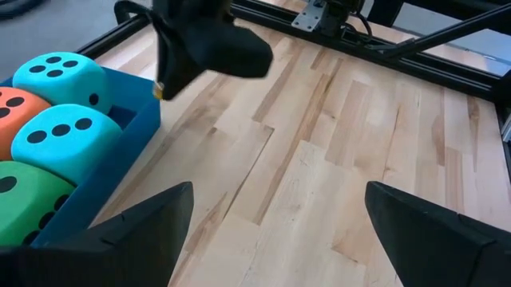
The distance from the fingertips to the blue tray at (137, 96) is 340 millimetres.
